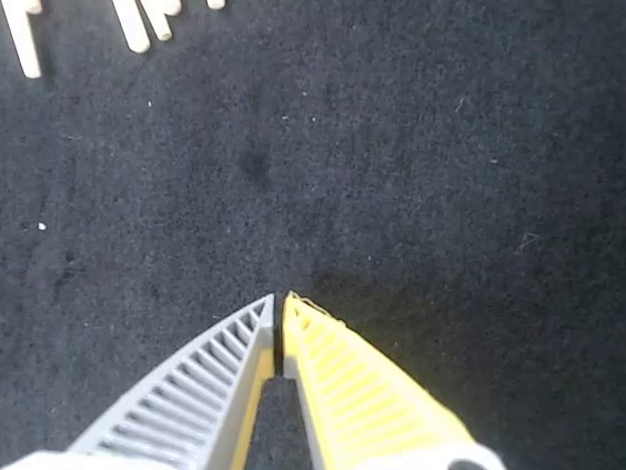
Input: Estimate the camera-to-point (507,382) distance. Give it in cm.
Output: It's roughly 14.2 cm from the lens.
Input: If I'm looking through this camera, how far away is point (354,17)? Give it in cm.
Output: 15.2 cm.
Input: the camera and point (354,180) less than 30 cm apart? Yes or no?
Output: Yes
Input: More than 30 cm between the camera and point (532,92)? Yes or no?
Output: No
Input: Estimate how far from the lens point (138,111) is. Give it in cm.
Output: Estimated at 15.8 cm.
